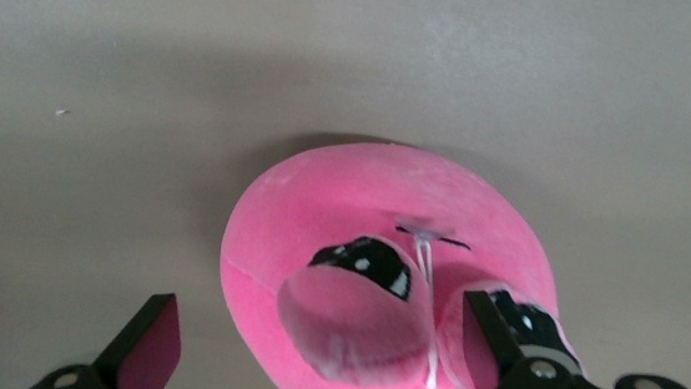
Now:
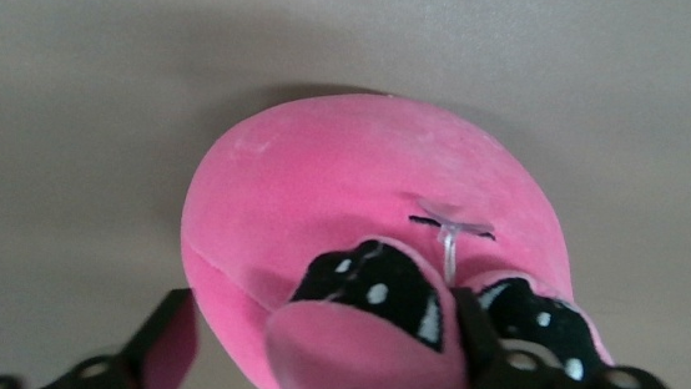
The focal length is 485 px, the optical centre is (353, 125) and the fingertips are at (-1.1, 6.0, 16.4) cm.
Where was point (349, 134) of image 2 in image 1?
[352, 167]
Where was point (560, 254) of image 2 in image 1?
[538, 270]
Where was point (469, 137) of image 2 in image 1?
[456, 175]
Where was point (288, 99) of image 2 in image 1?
[310, 147]
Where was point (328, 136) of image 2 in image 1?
[336, 169]
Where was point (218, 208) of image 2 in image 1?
[249, 225]
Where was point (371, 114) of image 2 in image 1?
[372, 154]
